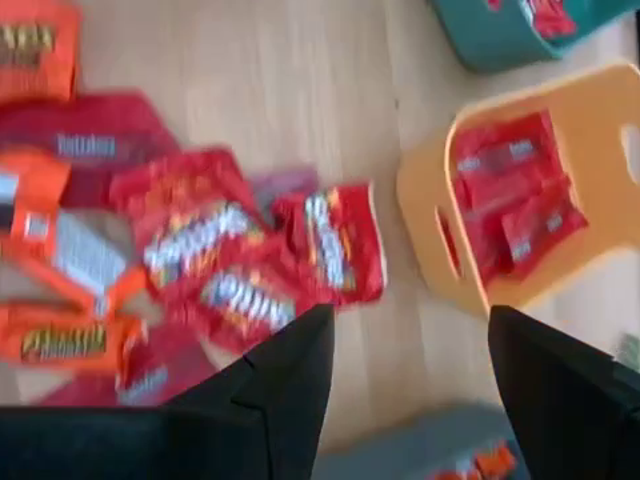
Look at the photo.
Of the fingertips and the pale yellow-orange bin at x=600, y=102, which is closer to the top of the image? The pale yellow-orange bin at x=600, y=102.
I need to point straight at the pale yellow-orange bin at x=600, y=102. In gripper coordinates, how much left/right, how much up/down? Right 16.9 centimeters, up 4.0 centimeters.
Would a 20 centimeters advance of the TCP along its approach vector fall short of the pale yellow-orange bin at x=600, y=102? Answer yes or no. Yes.
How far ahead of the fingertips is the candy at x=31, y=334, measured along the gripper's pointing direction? Approx. 7.5 centimeters.
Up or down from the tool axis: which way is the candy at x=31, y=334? Down.
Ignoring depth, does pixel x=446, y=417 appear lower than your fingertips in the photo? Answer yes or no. Yes.
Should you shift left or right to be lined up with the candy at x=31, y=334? Left.
